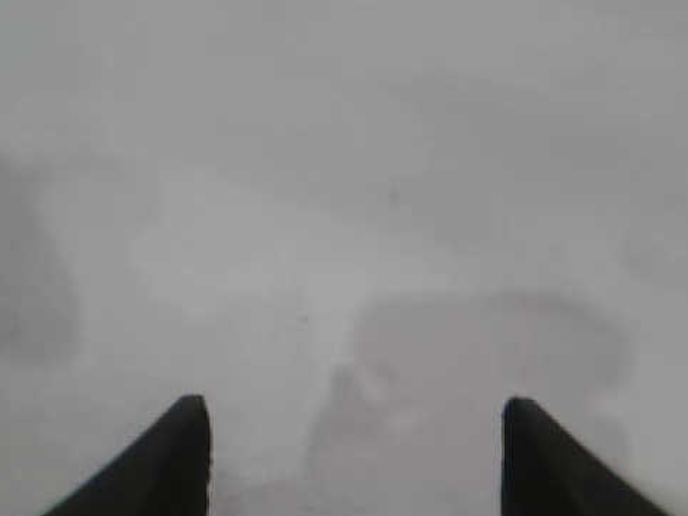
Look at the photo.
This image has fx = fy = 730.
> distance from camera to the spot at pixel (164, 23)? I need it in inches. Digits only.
11.5
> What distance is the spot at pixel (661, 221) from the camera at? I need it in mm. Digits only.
250
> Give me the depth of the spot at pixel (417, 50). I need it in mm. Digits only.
273
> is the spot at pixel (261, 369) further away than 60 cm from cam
No.
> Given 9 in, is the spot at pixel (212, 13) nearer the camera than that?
No.
